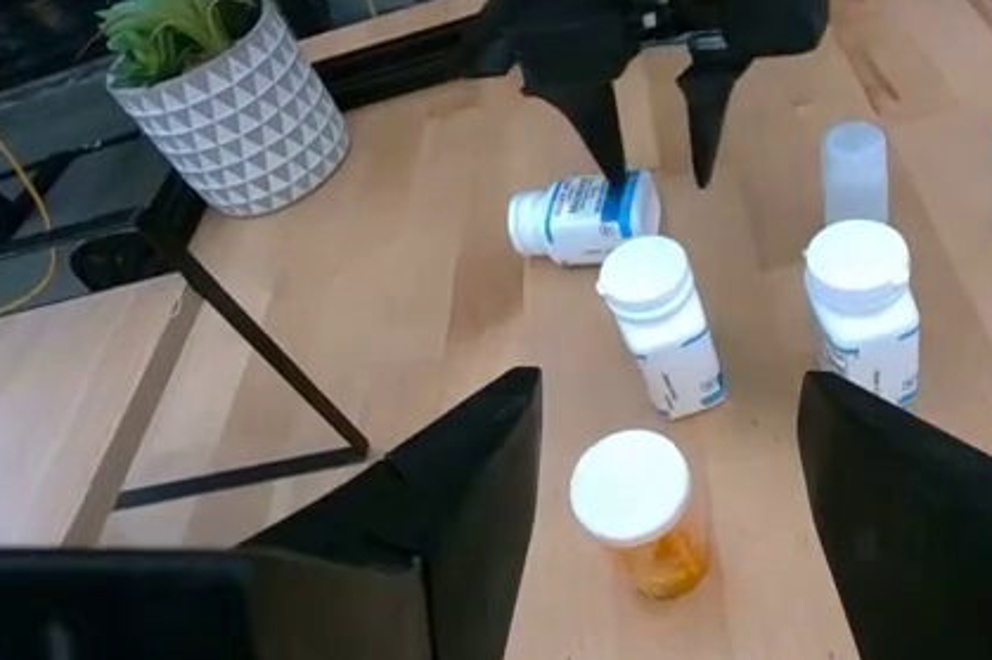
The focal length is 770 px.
**Question:** Were this image turned on its side clockwise, would the white bottle at [865, 311] be shown above or below the white cap at [628, 490]?
**Answer:** below

**Question:** Which sits closer to the frame's right border: the white cap at [628, 490] or the white bottle at [865, 311]?
**Answer:** the white bottle

